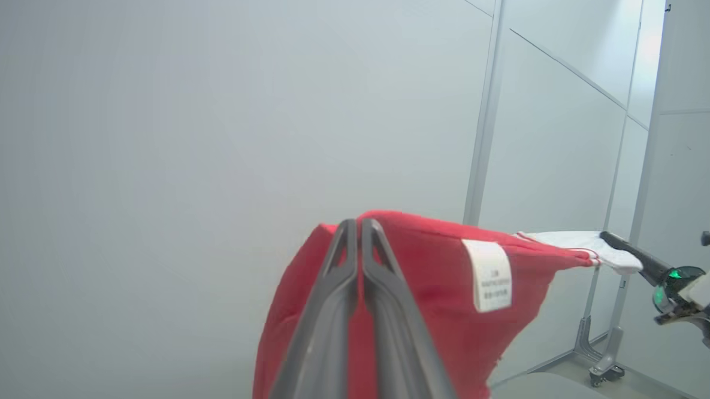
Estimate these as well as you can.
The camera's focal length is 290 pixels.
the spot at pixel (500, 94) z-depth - 25.9 in.
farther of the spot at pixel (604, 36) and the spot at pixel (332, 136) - The spot at pixel (604, 36).
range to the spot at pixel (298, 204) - 20.2 in.
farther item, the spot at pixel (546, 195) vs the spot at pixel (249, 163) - The spot at pixel (546, 195).
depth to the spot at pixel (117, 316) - 16.9 in.
